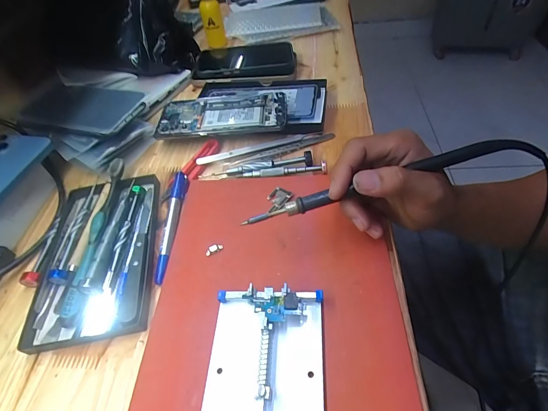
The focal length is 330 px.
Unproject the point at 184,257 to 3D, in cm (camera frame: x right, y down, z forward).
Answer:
(-8.3, 4.8, 30.2)

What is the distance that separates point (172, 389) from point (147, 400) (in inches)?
0.71

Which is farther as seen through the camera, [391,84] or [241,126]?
[391,84]

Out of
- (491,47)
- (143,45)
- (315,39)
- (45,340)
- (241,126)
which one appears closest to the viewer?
(45,340)

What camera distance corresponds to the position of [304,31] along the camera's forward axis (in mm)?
521

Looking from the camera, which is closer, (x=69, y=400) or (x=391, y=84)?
(x=69, y=400)

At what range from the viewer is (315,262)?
0.284 meters

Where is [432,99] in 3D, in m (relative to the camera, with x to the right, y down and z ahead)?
(0.741, -0.494, 1.523)

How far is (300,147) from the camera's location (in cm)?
38.4

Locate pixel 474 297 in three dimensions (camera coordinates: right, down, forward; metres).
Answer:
(0.262, 0.120, 0.427)

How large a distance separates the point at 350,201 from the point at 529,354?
0.953 ft

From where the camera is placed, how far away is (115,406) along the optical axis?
233 mm

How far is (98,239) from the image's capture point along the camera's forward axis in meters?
0.309

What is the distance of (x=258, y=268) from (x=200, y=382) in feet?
0.318

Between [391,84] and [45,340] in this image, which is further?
[391,84]

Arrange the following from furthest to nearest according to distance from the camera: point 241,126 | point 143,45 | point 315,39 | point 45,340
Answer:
point 315,39
point 143,45
point 241,126
point 45,340

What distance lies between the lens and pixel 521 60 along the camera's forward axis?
1366 millimetres

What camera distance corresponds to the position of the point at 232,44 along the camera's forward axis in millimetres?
556

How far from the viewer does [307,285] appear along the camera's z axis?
268 mm

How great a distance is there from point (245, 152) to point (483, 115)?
1562mm

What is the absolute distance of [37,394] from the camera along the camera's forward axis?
0.244 m

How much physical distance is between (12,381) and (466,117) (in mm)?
1784

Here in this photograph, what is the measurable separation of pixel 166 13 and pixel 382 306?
0.474m
